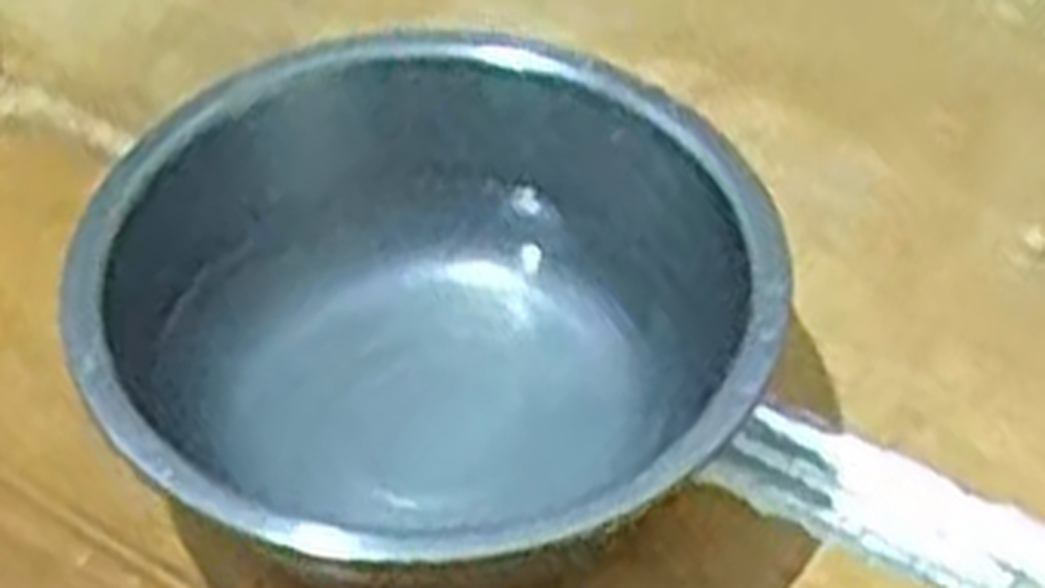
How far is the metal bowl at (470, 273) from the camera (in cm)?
62.9
